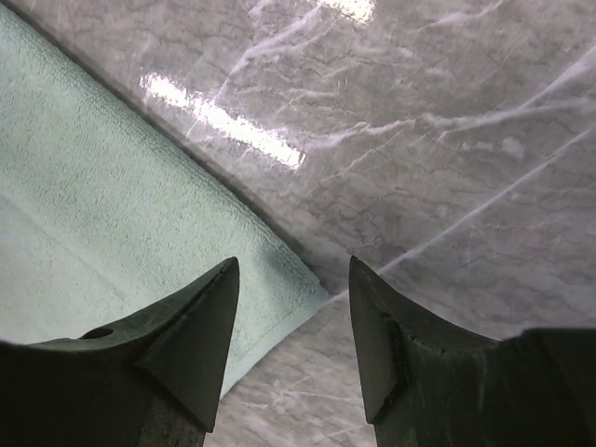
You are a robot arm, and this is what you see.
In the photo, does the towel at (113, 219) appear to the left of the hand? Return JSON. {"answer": true}
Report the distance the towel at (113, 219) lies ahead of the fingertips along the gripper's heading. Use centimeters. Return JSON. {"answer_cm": 4.3}
